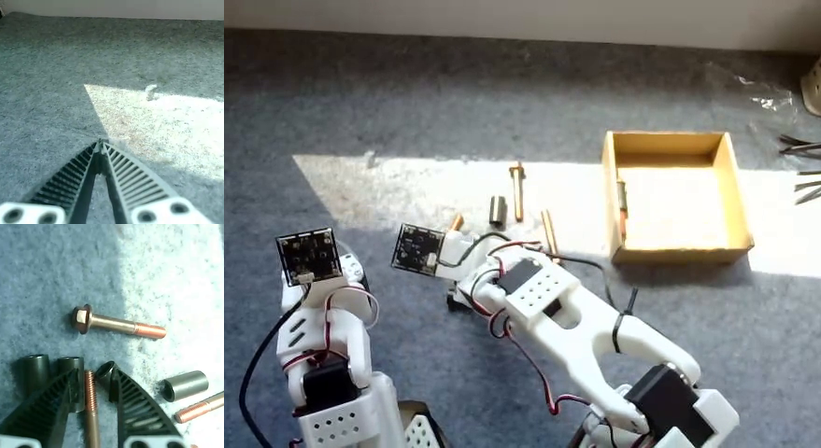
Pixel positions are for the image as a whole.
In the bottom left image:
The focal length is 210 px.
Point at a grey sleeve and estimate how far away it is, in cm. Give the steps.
Location: (185, 385)
Edges: (161, 393), (207, 377)
Span in the image = sqrt((207 - 161)^2 + (393 - 377)^2) = 49 px
Physical span: about 3.6 cm
Depth = focal length * physical span / span in the image = 210 * 3.6 / 49 = 15.4 cm
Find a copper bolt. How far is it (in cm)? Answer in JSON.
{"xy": [89, 408], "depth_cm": 14.2}
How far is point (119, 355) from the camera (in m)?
0.157
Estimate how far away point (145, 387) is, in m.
0.163
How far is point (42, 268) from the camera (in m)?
0.141
